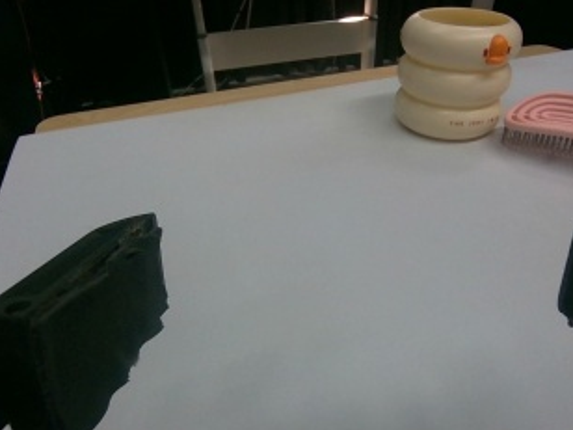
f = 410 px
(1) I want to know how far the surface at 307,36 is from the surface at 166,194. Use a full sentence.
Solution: The surface at 307,36 and the surface at 166,194 are 1645 mm apart.
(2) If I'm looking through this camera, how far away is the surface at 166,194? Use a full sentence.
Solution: Measured from the camera, the surface at 166,194 is 318 mm away.
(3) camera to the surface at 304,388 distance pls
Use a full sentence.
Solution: The camera is separated from the surface at 304,388 by 184 mm.
